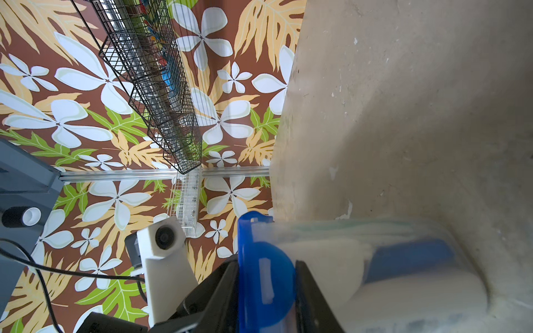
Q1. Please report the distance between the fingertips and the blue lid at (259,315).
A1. approx 2 cm

